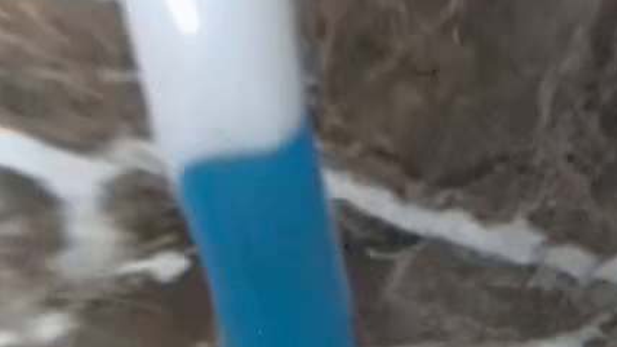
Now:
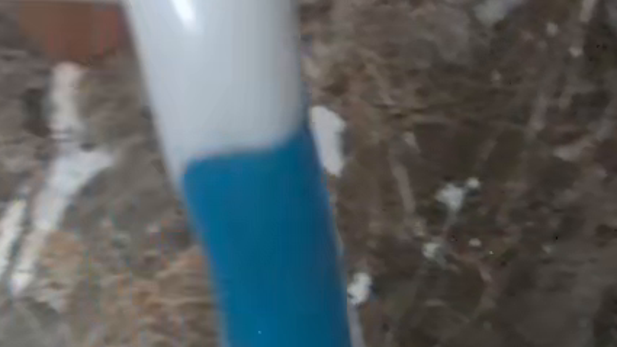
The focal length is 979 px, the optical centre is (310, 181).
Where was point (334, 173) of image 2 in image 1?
out of view
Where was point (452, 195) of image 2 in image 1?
out of view
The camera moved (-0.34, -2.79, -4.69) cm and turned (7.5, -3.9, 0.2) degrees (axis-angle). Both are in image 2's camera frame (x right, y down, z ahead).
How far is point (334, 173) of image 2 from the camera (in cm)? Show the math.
In image 1: out of view, so can't triangulate
Depth ≈ 18.7 cm
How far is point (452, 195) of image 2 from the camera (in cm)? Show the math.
In image 1: out of view, so can't triangulate
Depth ≈ 19.1 cm
